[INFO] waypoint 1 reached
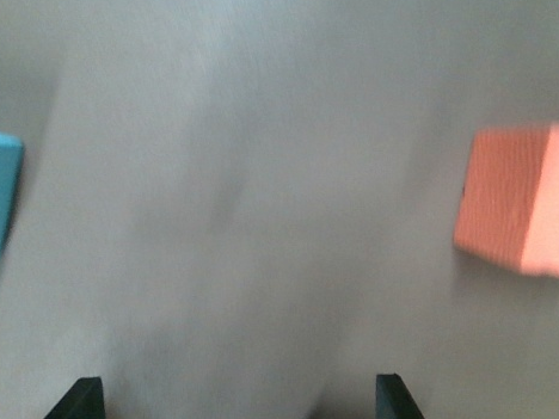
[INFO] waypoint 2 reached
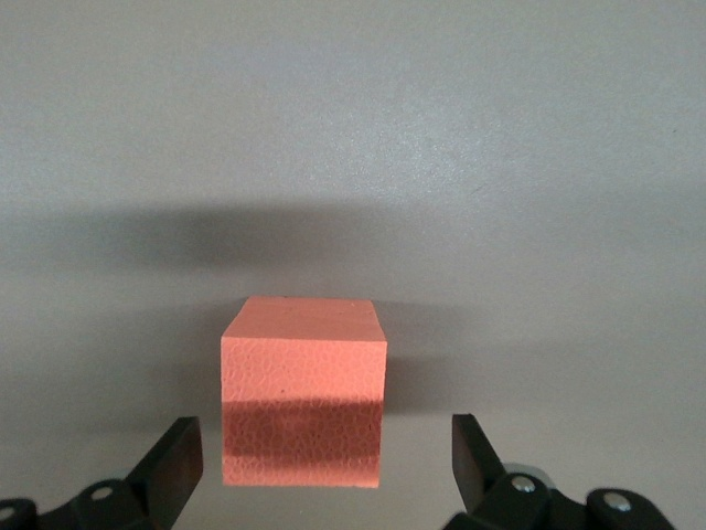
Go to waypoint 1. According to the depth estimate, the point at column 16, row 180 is 8.9 in from the camera.
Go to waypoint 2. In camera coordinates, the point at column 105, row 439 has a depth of 8.5 in.
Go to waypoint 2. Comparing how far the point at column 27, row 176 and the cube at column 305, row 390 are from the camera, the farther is the point at column 27, row 176.
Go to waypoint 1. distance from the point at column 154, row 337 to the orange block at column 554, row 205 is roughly 7.8 in
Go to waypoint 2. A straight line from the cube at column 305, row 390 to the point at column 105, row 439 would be 5.2 in long.
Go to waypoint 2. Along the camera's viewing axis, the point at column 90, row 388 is 8.3 in out.
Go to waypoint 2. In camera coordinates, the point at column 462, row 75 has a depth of 7.7 in.
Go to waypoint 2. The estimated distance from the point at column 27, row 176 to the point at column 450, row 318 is 8.2 in.
